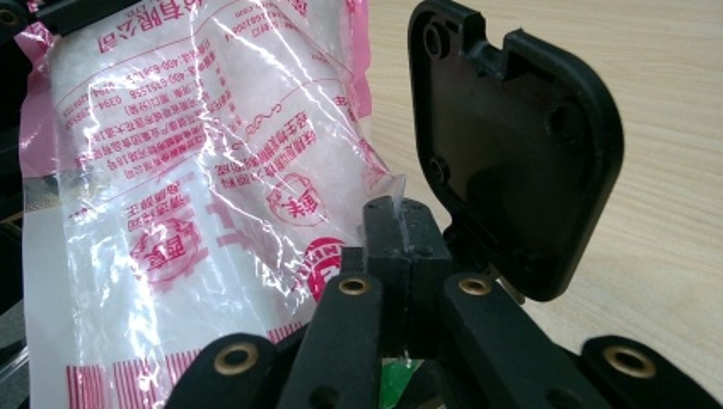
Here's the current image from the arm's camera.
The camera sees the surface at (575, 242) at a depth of 8.3 cm.
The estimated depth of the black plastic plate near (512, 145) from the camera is 9.1 cm.
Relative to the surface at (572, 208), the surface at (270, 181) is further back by 4.6 cm.
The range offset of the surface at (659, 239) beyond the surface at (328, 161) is 7.3 cm.
